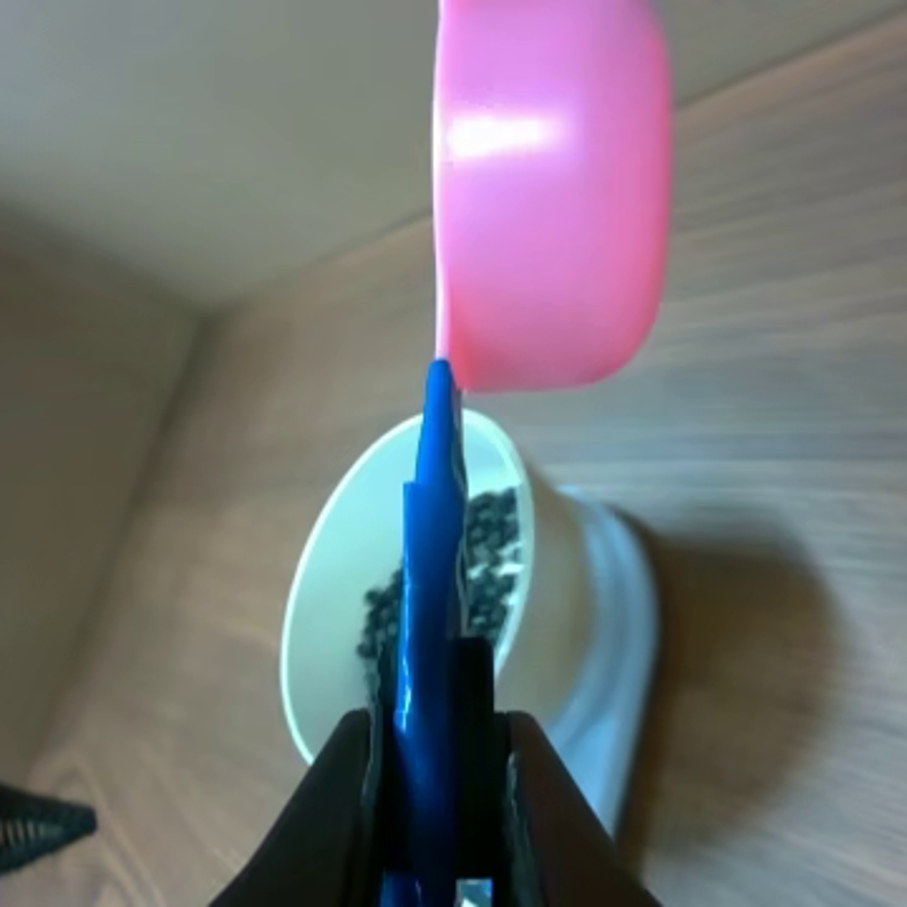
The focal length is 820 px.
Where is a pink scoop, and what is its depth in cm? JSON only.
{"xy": [550, 112], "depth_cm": 11.4}
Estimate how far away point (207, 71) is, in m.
0.601
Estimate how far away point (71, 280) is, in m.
0.998
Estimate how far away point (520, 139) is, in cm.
11.5
